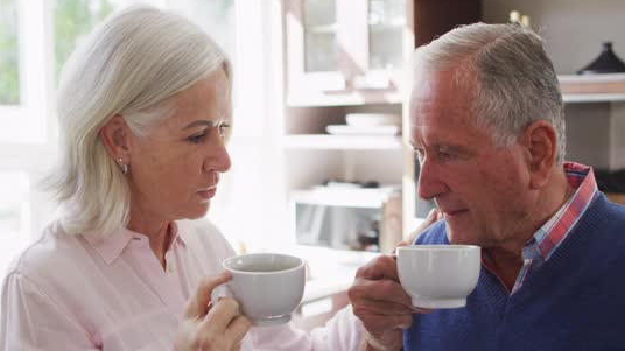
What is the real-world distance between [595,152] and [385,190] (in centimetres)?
92

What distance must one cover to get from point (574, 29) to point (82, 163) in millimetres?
2484

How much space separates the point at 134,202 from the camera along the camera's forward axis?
1.46 metres

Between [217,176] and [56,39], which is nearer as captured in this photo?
[217,176]

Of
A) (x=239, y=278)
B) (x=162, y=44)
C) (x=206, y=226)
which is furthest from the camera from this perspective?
(x=206, y=226)

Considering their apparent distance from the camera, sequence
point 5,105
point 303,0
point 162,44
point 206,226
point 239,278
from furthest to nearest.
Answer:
point 303,0 → point 5,105 → point 206,226 → point 162,44 → point 239,278

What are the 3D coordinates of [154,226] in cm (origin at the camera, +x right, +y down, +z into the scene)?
(-30, 10, 148)

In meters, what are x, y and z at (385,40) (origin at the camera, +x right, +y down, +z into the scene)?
(0.32, -0.60, 3.44)

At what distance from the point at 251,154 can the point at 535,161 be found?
2.72 m

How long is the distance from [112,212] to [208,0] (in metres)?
2.54

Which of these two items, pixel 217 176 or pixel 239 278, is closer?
pixel 239 278

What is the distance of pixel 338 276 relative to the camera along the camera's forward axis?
359cm

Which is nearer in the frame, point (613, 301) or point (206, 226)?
point (613, 301)

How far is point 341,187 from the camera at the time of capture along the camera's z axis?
146 inches

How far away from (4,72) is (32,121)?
204mm

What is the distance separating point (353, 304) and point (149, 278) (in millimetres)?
412

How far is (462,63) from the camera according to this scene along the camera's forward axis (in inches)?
47.8

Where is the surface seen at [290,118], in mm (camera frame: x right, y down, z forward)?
(-104, -277, 3785)

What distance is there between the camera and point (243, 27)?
153 inches

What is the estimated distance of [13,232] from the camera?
9.55 feet

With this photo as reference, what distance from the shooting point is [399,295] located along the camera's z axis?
3.90 ft

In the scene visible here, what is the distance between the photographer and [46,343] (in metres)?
1.25

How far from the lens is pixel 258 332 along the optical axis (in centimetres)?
160
